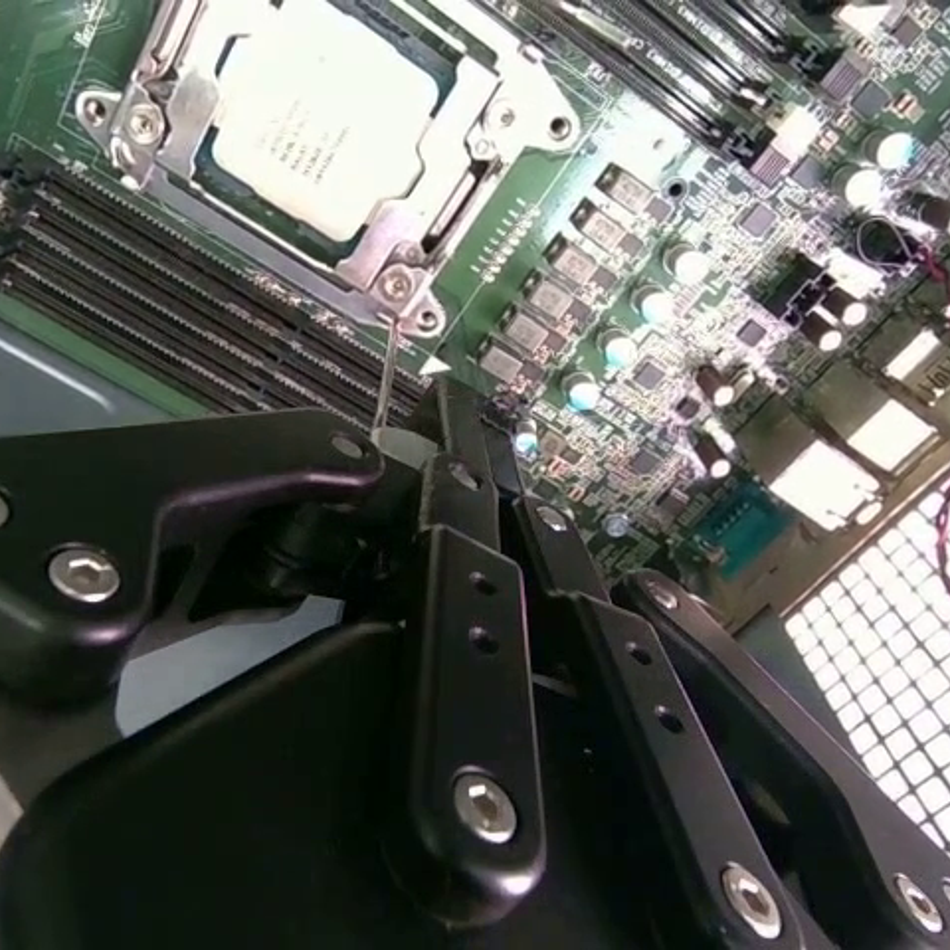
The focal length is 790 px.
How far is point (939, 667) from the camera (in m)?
0.16
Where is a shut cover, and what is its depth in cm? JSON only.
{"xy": [179, 123], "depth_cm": 17.8}
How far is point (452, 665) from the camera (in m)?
0.08
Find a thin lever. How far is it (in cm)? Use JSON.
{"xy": [388, 367], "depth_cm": 21.1}
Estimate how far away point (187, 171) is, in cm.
18.4
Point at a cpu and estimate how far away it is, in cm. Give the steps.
Pixel: (303, 119)
Opposite edges: (266, 198), (379, 36)
Span in the image = √((379 − 266)² + (198 − 36)²) = 198 px
Real span ≈ 4.3 cm
Depth = focal length × real span / span in the image = 790 × 4.3 / 198 = 17.2 cm
